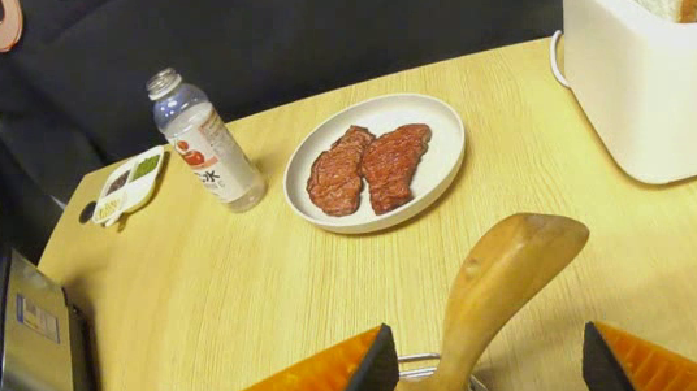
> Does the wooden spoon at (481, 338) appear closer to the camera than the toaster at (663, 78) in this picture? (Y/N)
Y
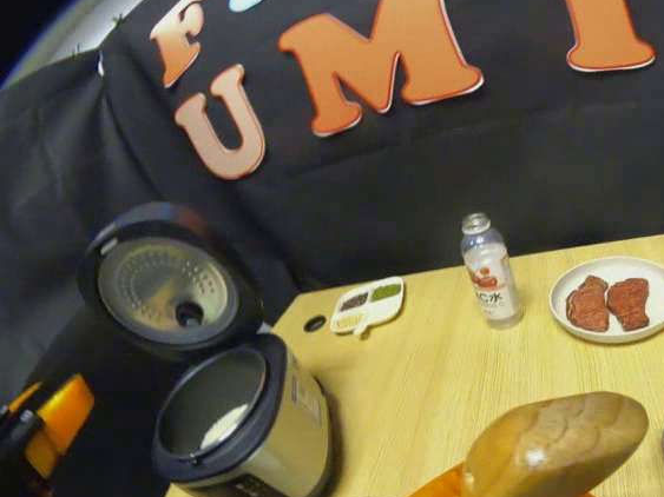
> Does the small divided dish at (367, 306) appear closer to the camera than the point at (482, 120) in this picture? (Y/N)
N
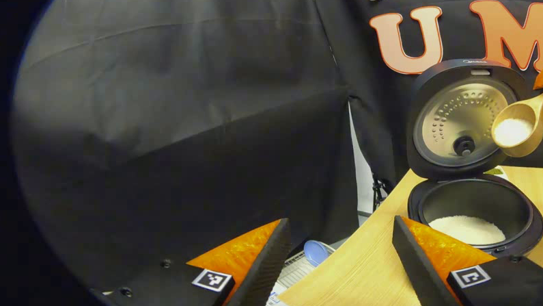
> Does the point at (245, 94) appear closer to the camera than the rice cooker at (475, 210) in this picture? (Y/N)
N
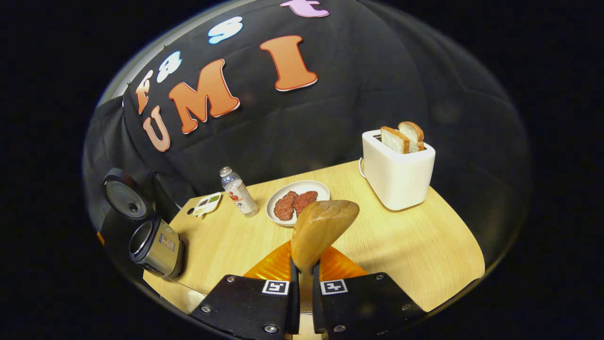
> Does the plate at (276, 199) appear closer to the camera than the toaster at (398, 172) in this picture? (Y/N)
N
